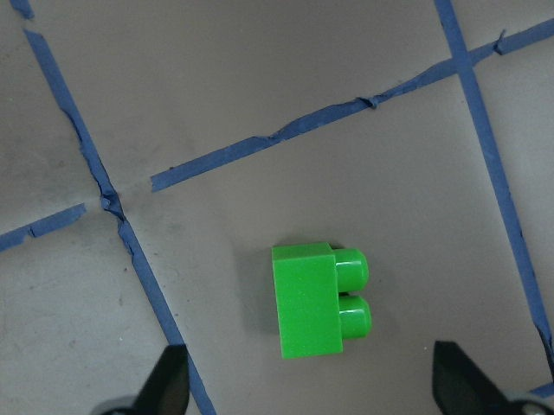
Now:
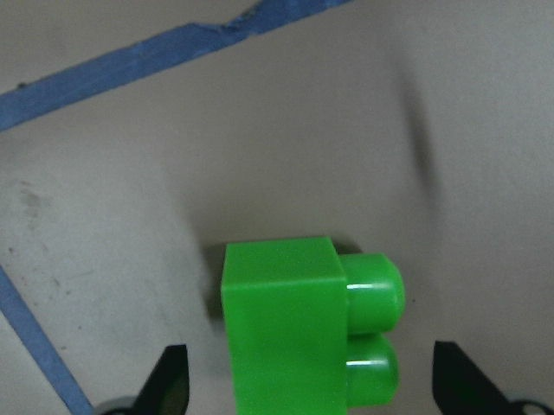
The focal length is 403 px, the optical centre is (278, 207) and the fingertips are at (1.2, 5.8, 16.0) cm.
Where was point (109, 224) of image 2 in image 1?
[209, 238]
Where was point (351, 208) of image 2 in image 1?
[337, 225]
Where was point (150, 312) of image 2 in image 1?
[226, 287]
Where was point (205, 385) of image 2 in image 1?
[258, 340]
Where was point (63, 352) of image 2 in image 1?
[176, 317]
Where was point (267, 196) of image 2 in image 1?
[293, 220]
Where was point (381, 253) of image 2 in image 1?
[355, 248]
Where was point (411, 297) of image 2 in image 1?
[378, 279]
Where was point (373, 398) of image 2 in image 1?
[357, 332]
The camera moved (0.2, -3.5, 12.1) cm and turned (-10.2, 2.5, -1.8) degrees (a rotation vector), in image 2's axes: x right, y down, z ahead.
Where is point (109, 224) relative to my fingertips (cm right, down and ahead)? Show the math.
Match in image 1: (209, 238)
Lens distortion: small
Without the rotation = (209, 238) rotated by (10.2, -2.5, 1.8) degrees = (191, 164)
Parallax in x = 191 - 109 = 82 px
Pixels from centre = 191 - 278 = -87 px
Depth = (focal length * move right - pixels from centre * move ahead) / parallax = (403 * 0.2 - (-87) * 12.1) / 82 = (80.6 - (-1052.7)) / 82 = 1133.3 / 82 = 13.8 cm
Right of the camera = (x - centre x) * depth / focal length = (109 - 278) * 13.8 / 403 = -5.8 cm
Down from the camera = (y - centre y) * depth / focal length = (224 - 207) * 13.8 / 403 = 0.6 cm
From the fingertips = (right, down, depth) - fingertips = (-5.8, 0.6, 13.8) - (1.2, 5.8, 16.0) = (-7.0, -5.2, -2.2) cm
If I closed now, would that point be between the fingertips? no
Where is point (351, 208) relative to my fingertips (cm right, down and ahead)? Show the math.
Match in image 1: (337, 225)
Lens distortion: small
Without the rotation = (337, 225) rotated by (10.2, -2.5, 1.8) degrees = (320, 155)
Parallax in y = 155 - 208 = -53 px
Pixels from centre = 155 - 207 = -52 px
Depth = (focal length * move down - pixels from centre * move ahead) / parallax = (403 * (-3.5) - (-52) * 12.1) / (-53) = (-1410.5 - (-629.2)) / (-53) = -781.3 / (-53) = 14.7 cm
Right of the camera = (x - centre x) * depth / focal length = (351 - 278) * 14.7 / 403 = 2.7 cm
Down from the camera = (y - centre y) * depth / focal length = (208 - 207) * 14.7 / 403 = 0.0 cm
From the fingertips = (right, down, depth) - fingertips = (2.7, 0.0, 14.7) - (1.2, 5.8, 16.0) = (1.5, -5.8, -1.3) cm
If I closed now, would that point be between the fingertips? no
